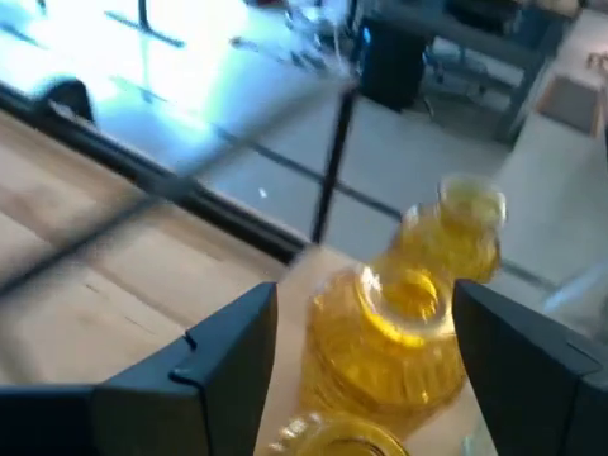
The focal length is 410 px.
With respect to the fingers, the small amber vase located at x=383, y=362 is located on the right.
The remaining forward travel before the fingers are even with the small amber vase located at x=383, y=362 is 4 cm.
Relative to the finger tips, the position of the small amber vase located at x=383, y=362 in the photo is lower.
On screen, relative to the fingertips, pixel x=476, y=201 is higher.
